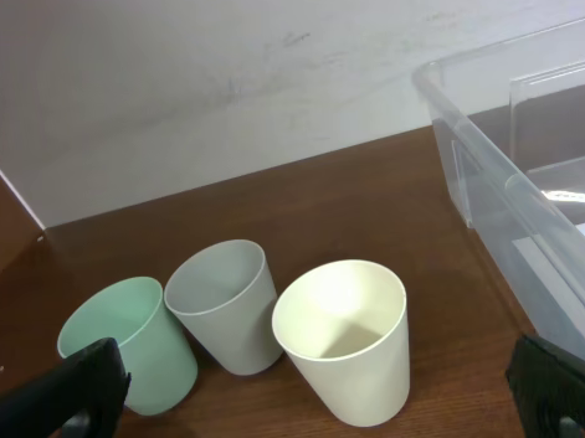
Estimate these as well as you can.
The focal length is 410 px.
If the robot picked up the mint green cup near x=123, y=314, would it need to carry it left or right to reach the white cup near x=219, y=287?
Right

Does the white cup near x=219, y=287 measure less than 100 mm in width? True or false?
True

